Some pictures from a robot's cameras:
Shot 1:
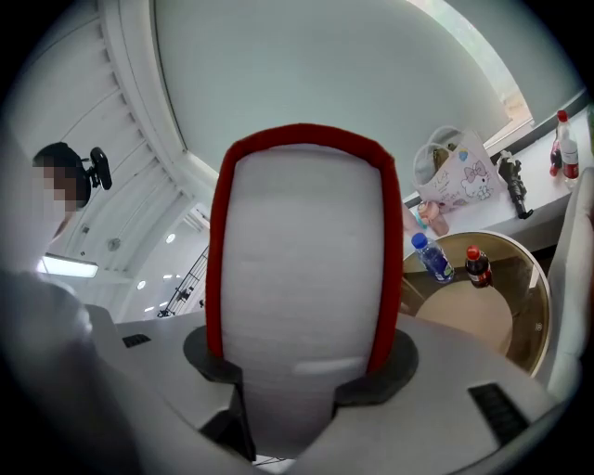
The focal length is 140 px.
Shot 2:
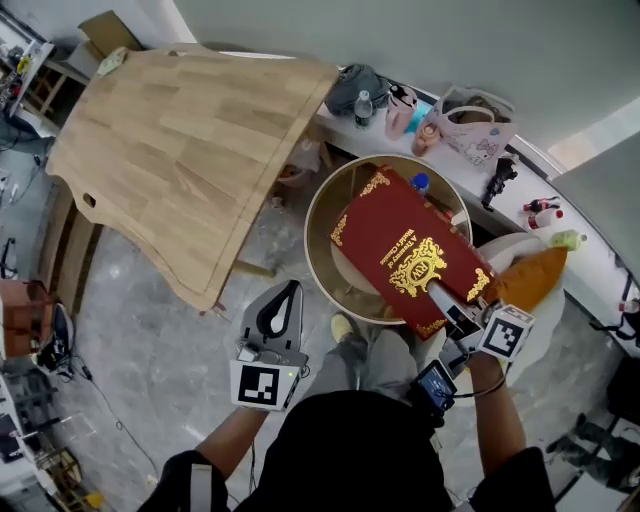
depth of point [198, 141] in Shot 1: 1.04m
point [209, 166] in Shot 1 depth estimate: 1.33m
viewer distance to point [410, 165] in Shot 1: 0.49m
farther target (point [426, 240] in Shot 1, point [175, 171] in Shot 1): Point [175, 171] in Shot 1
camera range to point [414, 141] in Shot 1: 0.41m
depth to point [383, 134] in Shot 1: 0.45m
